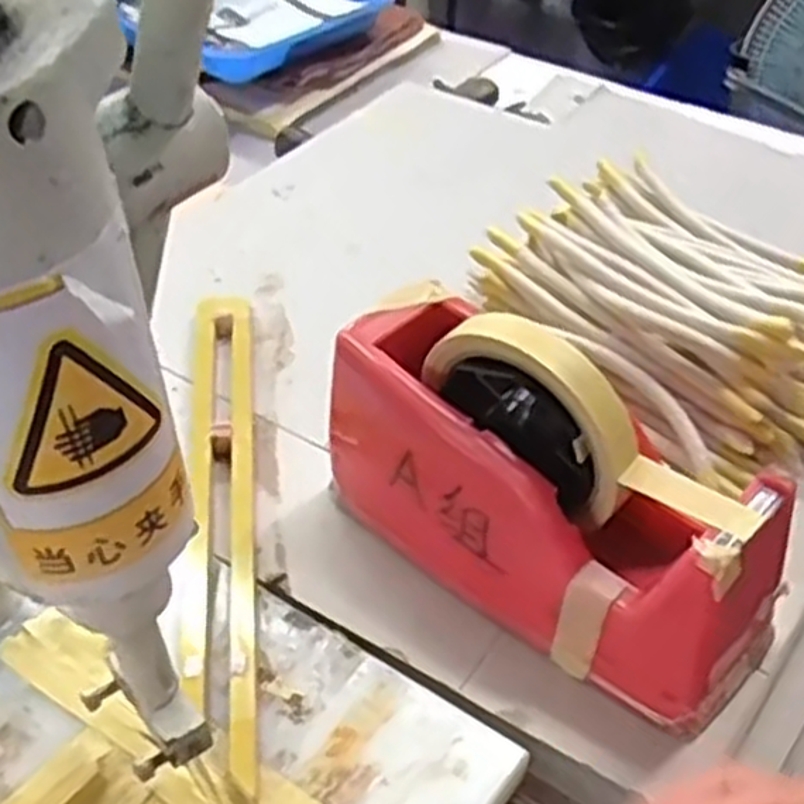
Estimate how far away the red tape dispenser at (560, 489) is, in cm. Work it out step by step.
Edges: (334, 365), (774, 635)
True span ≈ 21.3 cm
Apparent span = √((774 - 334)² + (635 - 365)²) = 516 px
Focal length ≈ 1000 px
Depth = focal length × true span / apparent span = 1000 × 21.3 / 516 = 41.3 cm
